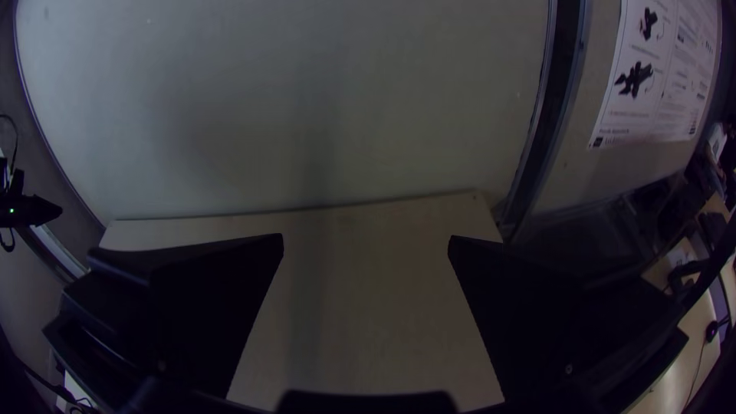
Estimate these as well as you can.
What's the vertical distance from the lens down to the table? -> 43.5 cm
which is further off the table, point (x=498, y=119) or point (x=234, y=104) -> Point (x=234, y=104)
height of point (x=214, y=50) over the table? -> 37.8 cm
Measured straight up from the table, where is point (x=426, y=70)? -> 28.1 cm
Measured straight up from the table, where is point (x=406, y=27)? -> 35.7 cm
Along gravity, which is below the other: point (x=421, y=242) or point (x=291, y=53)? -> Point (x=421, y=242)
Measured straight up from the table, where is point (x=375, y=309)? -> 0.0 cm
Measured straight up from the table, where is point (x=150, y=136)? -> 24.8 cm
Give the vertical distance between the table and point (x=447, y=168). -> 6.2 cm
